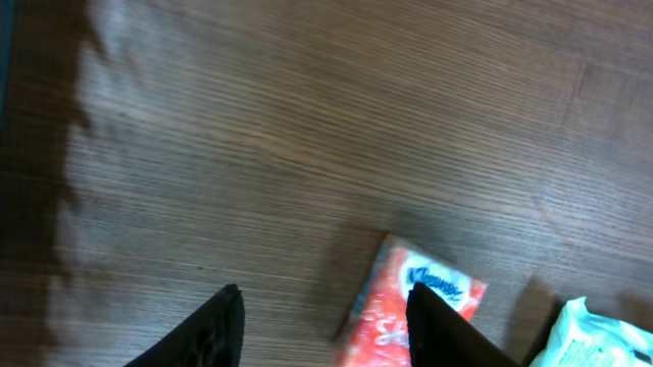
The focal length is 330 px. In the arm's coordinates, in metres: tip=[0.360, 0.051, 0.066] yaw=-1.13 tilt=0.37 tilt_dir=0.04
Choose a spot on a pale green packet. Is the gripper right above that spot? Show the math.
Pale green packet: at (595, 341)
Spot straight below the gripper: (302, 231)
Error right in the picture: about 0.159 m
Error up in the picture: about -0.061 m
Picture right, in the arm's axes = (cos(yaw), sin(yaw)) = (cos(-1.13), sin(-1.13)) = (0.427, -0.904)
Picture up, in the arm's axes = (-sin(yaw), cos(yaw)) = (0.904, 0.427)
Move = error right * picture right + error up * picture up = 0.159 * (0.427, -0.904) + (-0.061) * (0.904, 0.427) = (0.013, -0.170) m
Goal = tip + move = (0.360, 0.051) + (0.013, -0.170) = (0.373, -0.119) m
Length of the move = sqrt(0.013^2 + (-0.170)^2) = 0.170 m
Lined up (within 0.02 m)? 0.170 >= 0.02, so no
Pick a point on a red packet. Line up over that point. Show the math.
Red packet: at (372, 343)
Spot straight below the gripper: (302, 231)
Error right in the picture: about 0.037 m
Error up in the picture: about -0.062 m
Picture right, in the arm's axes = (cos(yaw), sin(yaw)) = (cos(-1.13), sin(-1.13)) = (0.427, -0.904)
Picture up, in the arm's axes = (-sin(yaw), cos(yaw)) = (0.904, 0.427)
Move = error right * picture right + error up * picture up = 0.037 * (0.427, -0.904) + (-0.062) * (0.904, 0.427) = (-0.040, -0.060) m
Goal = tip + move = (0.360, 0.051) + (-0.040, -0.060) = (0.320, -0.009) m
Length of the move = sqrt((-0.040)^2 + (-0.060)^2) = 0.072 m
Lined up already (within 0.02 m)? 0.072 >= 0.02, so no
